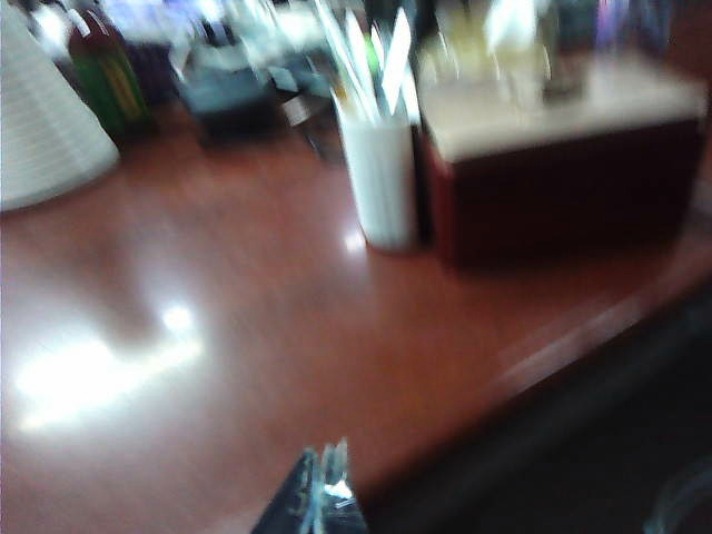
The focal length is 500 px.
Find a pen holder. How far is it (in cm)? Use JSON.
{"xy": [376, 147], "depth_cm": 30.8}
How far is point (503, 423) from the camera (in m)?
0.250
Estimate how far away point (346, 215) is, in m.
0.394
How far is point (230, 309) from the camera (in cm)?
32.4
